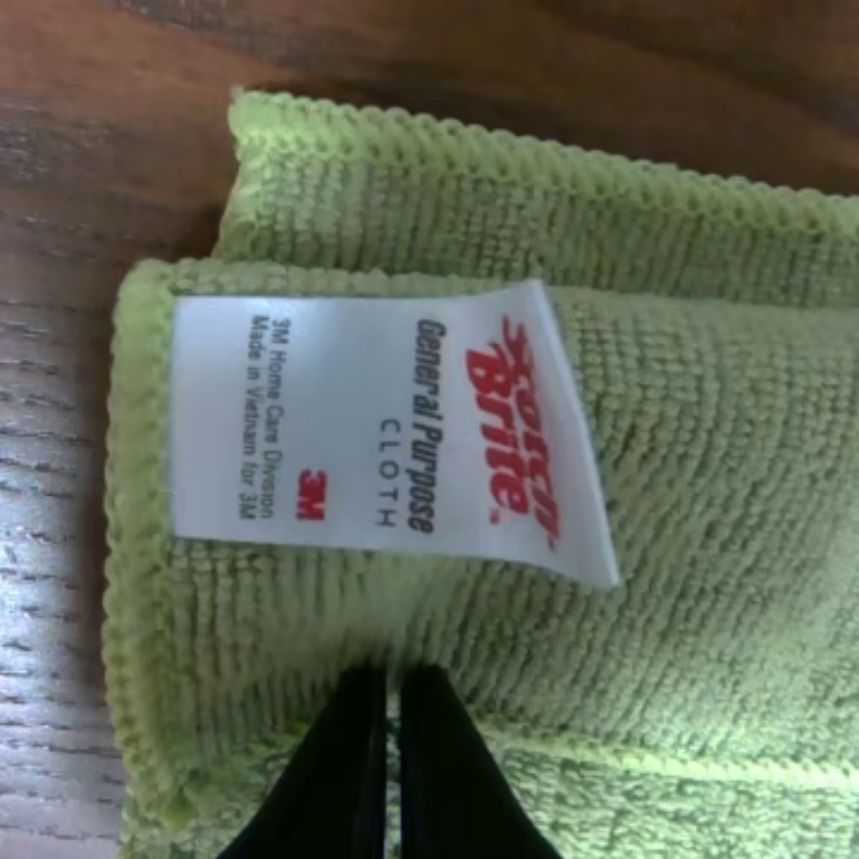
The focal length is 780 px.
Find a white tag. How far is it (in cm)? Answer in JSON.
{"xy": [378, 430], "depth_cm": 8.0}
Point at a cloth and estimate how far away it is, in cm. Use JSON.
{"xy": [845, 688], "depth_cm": 9.8}
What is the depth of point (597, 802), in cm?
9.6
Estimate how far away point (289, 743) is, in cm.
8.8
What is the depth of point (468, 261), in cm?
8.4
